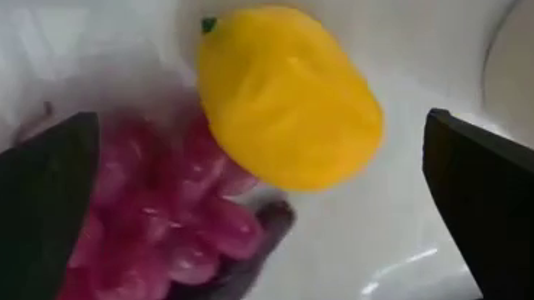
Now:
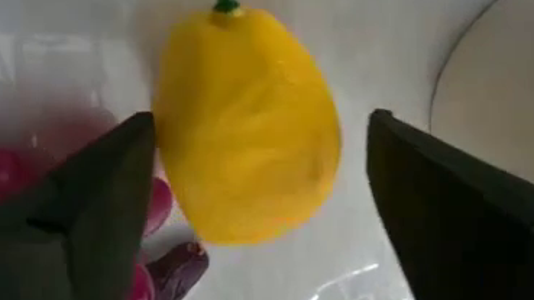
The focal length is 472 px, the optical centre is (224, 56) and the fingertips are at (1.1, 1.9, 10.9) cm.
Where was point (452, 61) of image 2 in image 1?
[500, 36]
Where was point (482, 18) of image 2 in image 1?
out of view
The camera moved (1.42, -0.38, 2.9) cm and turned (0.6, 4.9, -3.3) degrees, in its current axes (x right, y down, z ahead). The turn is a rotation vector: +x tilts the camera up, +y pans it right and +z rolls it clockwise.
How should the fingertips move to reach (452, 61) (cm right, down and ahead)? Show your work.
In image 1: (500, 36)
Lens distortion: small
With the camera's turn undone = (500, 36) rotated by (-0.6, -4.9, 3.3) degrees = (449, 56)
Disparity in y = 56 - 61 = -5 px, too small to triangulate
Depth by eye ≈ 16.2 cm
Right of the camera = (x - centre x) × depth / focal length = (452 - 224) × 16.2 / 472 = 7.8 cm
Down from the camera = (y - centre y) × depth / focal length = (61 - 56) × 16.2 / 472 = 0.2 cm
From the fingertips = (right, down, depth) - fingertips = (7.8, 0.2, 16.2) - (1.1, 1.9, 10.9) = (6.7, -1.7, 5.3) cm
Is that point where the fingertips would close? no
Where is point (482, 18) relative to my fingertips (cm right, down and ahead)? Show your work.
In image 1: out of view, so can't triangulate
Depth by eye ≈ 15.7 cm
Right of the camera = (x - centre x) × depth / focal length = (482 - 224) × 15.7 / 472 = 8.6 cm
Down from the camera = (y - centre y) × depth / focal length = (18 - 56) × 15.7 / 472 = -1.3 cm
From the fingertips = (right, down, depth) - fingertips = (8.6, -1.3, 15.7) - (1.1, 1.9, 10.9) = (7.5, -3.2, 4.8) cm
Is that point where the fingertips would close? no
